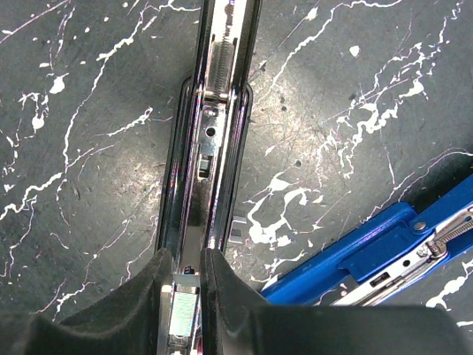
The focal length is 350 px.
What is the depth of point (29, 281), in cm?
21.5
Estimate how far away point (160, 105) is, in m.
0.177
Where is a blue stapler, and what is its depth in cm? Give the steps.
Location: (387, 254)
Edges: (369, 220), (409, 284)
Size in pixels = sqrt((409 - 369)^2 + (284 - 220)^2) = 75 px
Actual size ≈ 3.9 cm
Distance from the camera = focal length * actual size / size in pixels = 350 * 3.9 / 75 = 18.2 cm
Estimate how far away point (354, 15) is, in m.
0.161
